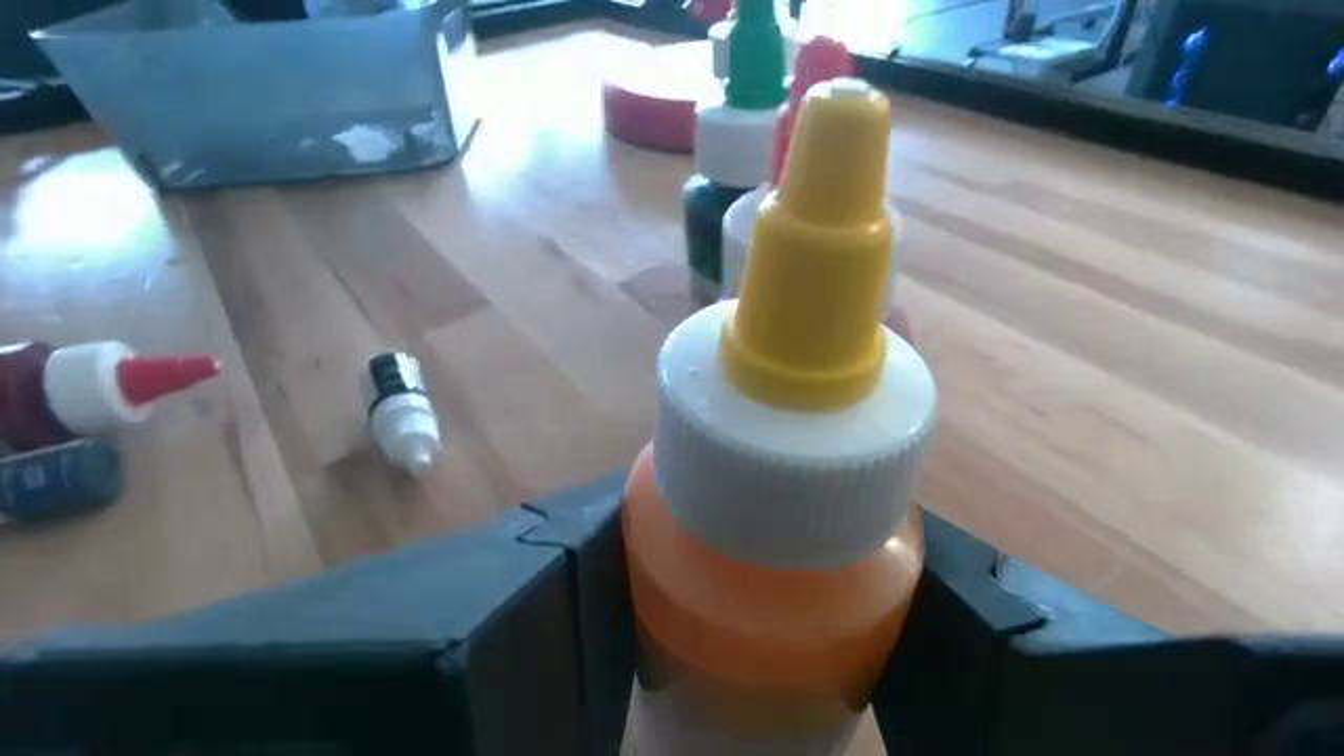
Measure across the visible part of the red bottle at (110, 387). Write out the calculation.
True span ≈ 2.7 cm
Edges: (110, 343), (110, 429)
Span in the image = 429 - 343 = 86 px
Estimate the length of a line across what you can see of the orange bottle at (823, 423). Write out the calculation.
True span ≈ 2.6 cm
Edges: (659, 410), (929, 433)
Span in the image = √((929 - 659)² + (433 - 410)²) = 271 px
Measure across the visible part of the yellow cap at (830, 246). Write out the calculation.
True span ≈ 1.2 cm
Edges: (757, 225), (888, 264)
Span in the image = √((888 - 757)² + (264 - 225)²) = 137 px
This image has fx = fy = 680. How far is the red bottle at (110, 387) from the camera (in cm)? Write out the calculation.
Depth = focal length · true span / span in the image = 680 · 2.7 / 86 = 21.3 cm
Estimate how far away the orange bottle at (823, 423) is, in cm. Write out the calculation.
Depth = focal length · true span / span in the image = 680 · 2.6 / 271 = 6.5 cm
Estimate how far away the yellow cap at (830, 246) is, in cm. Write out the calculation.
Depth = focal length · true span / span in the image = 680 · 1.2 / 137 = 6.0 cm
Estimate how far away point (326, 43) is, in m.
0.338
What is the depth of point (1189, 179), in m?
0.330
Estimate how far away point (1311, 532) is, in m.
0.170
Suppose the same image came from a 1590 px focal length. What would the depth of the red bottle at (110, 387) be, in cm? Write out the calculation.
Depth = focal length · true span / span in the image = 1590 · 2.7 / 86 = 49.9 cm
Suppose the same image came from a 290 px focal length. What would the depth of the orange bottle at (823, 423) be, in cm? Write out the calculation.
Depth = focal length · true span / span in the image = 290 · 2.6 / 271 = 2.8 cm
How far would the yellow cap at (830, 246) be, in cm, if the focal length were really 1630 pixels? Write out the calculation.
Depth = focal length · true span / span in the image = 1630 · 1.2 / 137 = 14.3 cm
